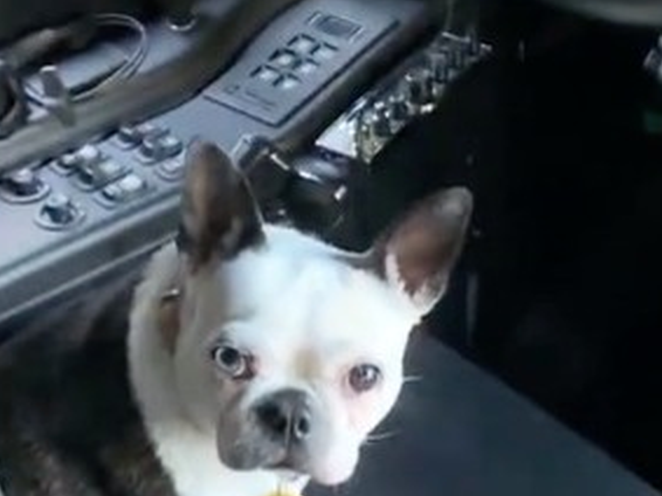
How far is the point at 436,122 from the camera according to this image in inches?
62.7

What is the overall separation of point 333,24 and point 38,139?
0.28m

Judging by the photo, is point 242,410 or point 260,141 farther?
point 260,141

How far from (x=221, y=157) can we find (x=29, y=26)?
535 mm

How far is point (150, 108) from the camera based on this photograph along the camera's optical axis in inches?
58.5

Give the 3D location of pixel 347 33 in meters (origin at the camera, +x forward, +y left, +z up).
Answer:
(1.55, -0.01, 0.17)

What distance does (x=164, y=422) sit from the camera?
1.12 m

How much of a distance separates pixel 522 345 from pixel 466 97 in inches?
13.9

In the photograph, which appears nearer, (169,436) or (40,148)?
(169,436)

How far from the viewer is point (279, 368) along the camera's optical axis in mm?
1066

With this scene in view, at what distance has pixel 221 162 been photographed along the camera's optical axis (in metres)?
1.07

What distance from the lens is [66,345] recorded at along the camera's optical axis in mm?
1189

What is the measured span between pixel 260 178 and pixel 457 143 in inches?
10.6

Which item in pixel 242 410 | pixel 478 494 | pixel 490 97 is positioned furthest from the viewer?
pixel 490 97

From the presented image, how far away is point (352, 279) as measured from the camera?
1102 millimetres

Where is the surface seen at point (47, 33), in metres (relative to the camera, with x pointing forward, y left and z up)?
(1.53, 0.23, 0.17)

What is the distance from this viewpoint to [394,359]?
1108 millimetres

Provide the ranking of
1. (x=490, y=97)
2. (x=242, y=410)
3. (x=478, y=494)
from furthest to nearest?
(x=490, y=97) > (x=478, y=494) > (x=242, y=410)

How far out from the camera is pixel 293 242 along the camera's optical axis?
1.13 meters

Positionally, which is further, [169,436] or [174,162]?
[174,162]

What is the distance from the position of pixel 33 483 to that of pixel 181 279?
0.15 metres

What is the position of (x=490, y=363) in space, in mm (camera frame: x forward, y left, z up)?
(1855, -155, -113)

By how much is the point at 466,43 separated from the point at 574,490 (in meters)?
0.47
